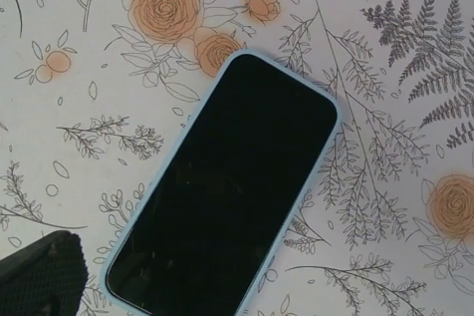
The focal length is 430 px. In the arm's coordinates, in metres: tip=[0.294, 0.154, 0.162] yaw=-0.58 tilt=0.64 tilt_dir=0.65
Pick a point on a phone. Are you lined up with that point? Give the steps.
Phone: pixel (202, 234)
Where the gripper would land, going straight down: (231, 201)
Offset right in the picture ≈ -0.015 m
Offset up in the picture ≈ -0.017 m
Picture right, in the arm's axes = (cos(yaw), sin(yaw)) = (cos(-0.58), sin(-0.58)) = (0.836, -0.548)
Picture up, in the arm's axes = (-sin(yaw), cos(yaw)) = (0.548, 0.836)
Move = offset right · picture right + offset up · picture up = -0.015 · (0.836, -0.548) + (-0.017) · (0.548, 0.836) = (-0.022, -0.006) m
Goal = tip + move = (0.294, 0.154) + (-0.022, -0.006) = (0.272, 0.148) m
Distance to move = √((-0.022)² + (-0.006)²) = 0.023 m
Lined up (within 0.02 m)? 0.023 ≥ 0.02, so no
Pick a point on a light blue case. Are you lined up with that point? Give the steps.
Light blue case: pixel (115, 299)
Where the gripper would land, going straight down: (231, 201)
Offset right in the picture ≈ -0.059 m
Offset up in the picture ≈ -0.049 m
Picture right, in the arm's axes = (cos(yaw), sin(yaw)) = (cos(-0.58), sin(-0.58)) = (0.836, -0.548)
Picture up, in the arm's axes = (-sin(yaw), cos(yaw)) = (0.548, 0.836)
Move = offset right · picture right + offset up · picture up = -0.059 · (0.836, -0.548) + (-0.049) · (0.548, 0.836) = (-0.076, -0.009) m
Goal = tip + move = (0.294, 0.154) + (-0.076, -0.009) = (0.218, 0.145) m
Distance to move = √((-0.076)² + (-0.009)²) = 0.077 m
Lined up (within 0.02 m)? 0.077 ≥ 0.02, so no
